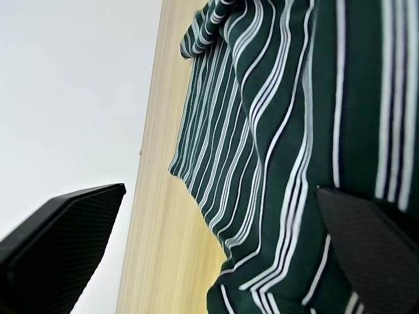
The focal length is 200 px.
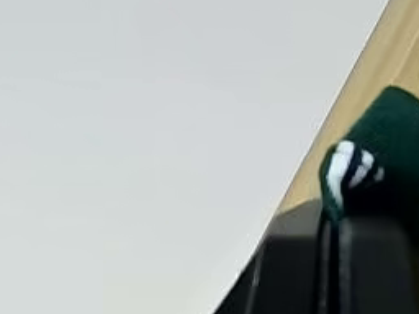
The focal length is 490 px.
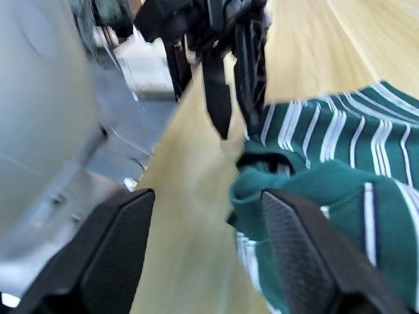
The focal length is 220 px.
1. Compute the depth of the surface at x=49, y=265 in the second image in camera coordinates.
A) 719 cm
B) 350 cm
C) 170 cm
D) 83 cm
D) 83 cm
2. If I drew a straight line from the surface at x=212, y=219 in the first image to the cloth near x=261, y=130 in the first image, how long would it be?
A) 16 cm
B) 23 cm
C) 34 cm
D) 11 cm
D) 11 cm
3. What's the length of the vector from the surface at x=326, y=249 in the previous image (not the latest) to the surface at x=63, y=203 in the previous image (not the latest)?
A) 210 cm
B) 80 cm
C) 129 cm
B) 80 cm
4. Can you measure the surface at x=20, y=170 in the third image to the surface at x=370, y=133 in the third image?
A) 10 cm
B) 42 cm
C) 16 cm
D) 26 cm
D) 26 cm
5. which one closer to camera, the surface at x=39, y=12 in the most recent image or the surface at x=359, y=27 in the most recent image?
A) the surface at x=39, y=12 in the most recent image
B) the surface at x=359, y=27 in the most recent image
A) the surface at x=39, y=12 in the most recent image
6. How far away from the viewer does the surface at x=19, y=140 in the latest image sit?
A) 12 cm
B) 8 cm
A) 12 cm
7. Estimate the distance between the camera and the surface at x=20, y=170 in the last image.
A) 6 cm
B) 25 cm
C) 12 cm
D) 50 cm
C) 12 cm
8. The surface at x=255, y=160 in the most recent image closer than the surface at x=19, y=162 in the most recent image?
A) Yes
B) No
B) No
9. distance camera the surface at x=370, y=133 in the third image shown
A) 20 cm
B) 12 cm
A) 20 cm
